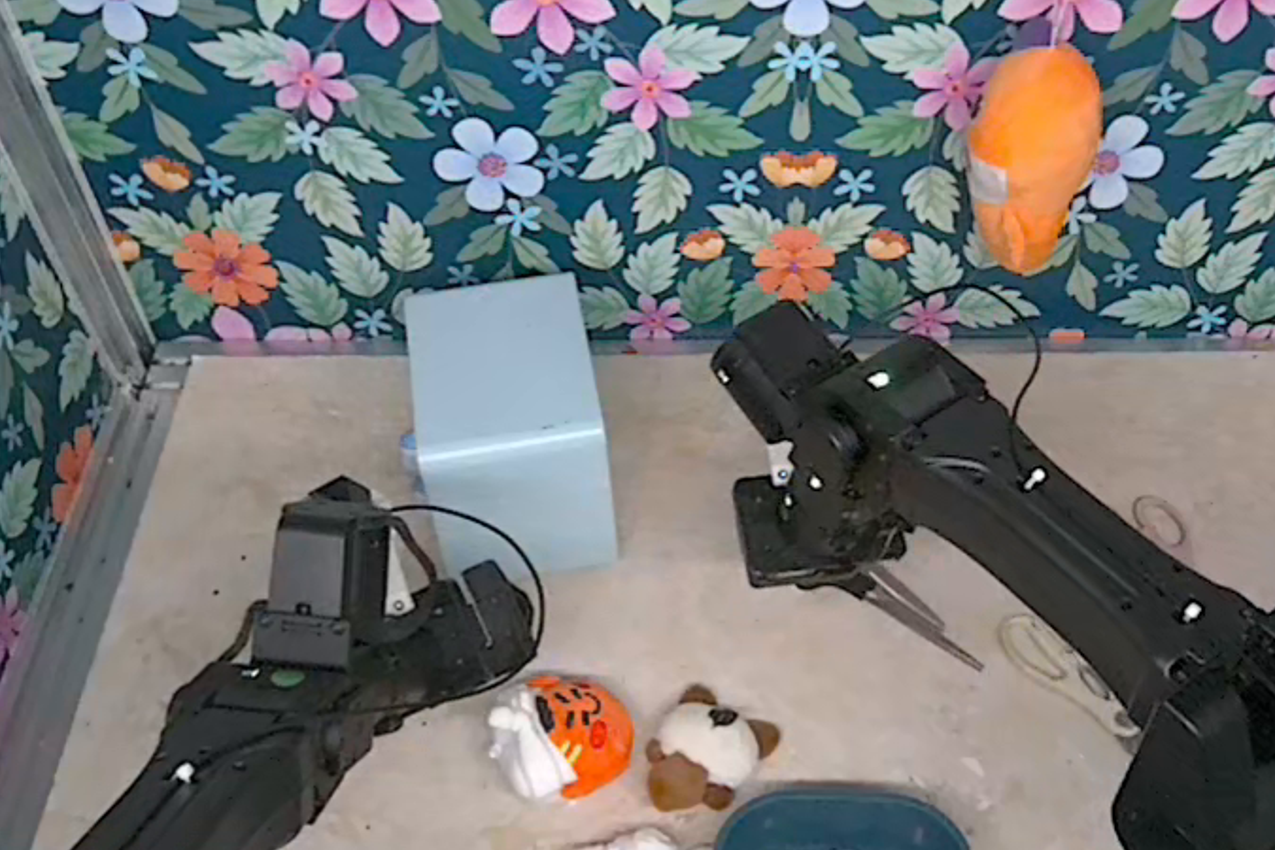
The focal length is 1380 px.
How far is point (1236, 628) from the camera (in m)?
0.610
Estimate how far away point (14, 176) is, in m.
1.088
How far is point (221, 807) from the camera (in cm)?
56.0
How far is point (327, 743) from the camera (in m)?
0.647
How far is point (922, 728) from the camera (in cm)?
100.2
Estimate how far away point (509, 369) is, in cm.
99.0
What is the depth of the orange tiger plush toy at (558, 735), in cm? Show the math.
Actual span ≈ 9.8 cm
Edges: (484, 735), (631, 735)
Span in the image = 631 - 484 = 147 px
Depth = focal length * actual span / span in the image = 1380 * 9.8 / 147 = 92.0 cm
